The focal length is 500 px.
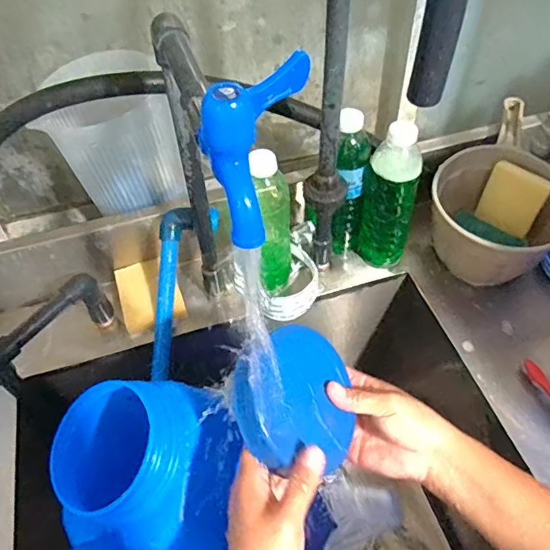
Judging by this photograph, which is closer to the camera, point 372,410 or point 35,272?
point 372,410

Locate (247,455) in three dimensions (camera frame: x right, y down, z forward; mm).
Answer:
(-21, 136, 381)

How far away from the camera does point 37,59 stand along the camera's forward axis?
1.963 ft

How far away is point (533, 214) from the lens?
0.669 metres

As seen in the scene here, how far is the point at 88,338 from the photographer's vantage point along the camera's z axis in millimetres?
650

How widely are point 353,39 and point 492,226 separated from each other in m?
0.321

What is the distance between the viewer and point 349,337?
0.835 meters

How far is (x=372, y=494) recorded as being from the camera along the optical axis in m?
0.495

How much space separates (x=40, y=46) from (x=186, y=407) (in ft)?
1.478

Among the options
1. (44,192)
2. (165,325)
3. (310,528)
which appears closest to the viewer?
(310,528)

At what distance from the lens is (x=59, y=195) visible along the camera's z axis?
74.4 centimetres

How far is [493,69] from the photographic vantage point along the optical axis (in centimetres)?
76.6

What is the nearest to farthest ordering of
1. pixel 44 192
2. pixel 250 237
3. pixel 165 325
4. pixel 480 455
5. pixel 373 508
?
pixel 250 237 → pixel 480 455 → pixel 373 508 → pixel 165 325 → pixel 44 192

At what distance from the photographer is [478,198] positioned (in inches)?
27.62

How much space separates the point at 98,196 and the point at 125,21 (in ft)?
0.700

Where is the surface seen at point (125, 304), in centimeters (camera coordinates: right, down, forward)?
(-19.4, 3.8, 65.3)

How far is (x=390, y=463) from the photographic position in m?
0.435

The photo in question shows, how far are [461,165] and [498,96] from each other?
18.9 centimetres

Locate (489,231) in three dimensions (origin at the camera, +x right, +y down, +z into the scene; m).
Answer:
(0.292, -0.059, 0.687)

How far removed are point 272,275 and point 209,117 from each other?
16.12 inches

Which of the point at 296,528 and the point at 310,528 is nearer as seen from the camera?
the point at 296,528

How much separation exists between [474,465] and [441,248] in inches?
13.37
